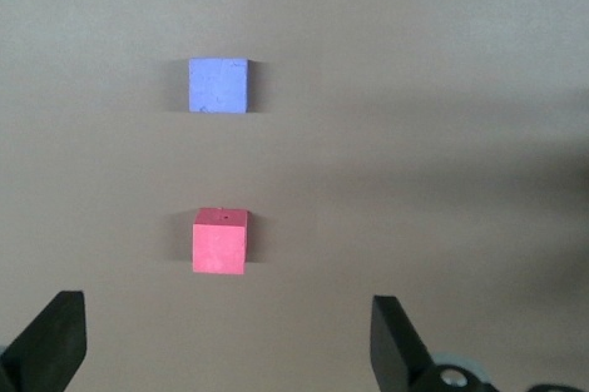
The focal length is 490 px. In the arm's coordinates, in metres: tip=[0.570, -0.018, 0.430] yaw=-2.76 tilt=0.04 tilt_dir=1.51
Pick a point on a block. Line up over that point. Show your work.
Block: pixel (221, 228)
Where the gripper would land: (258, 145)
Offset right in the image ≈ -0.043 m
Offset up in the image ≈ -0.088 m
Image right, in the arm's axes = (cos(yaw), sin(yaw)) = (cos(-2.76), sin(-2.76)) = (-0.928, -0.372)
Image up, in the arm's axes = (-sin(yaw), cos(yaw)) = (0.372, -0.928)
Move = offset right × image right + offset up × image up = -0.043 × (-0.928, -0.372) + (-0.088) × (0.372, -0.928) = (0.007, 0.098) m
New position = tip + move = (0.570, -0.018) + (0.007, 0.098) = (0.577, 0.080) m
Distance to move = √(0.007² + 0.098²) = 0.098 m
Lined up before moving (within 0.02 m)? 0.098 ≥ 0.02, so no
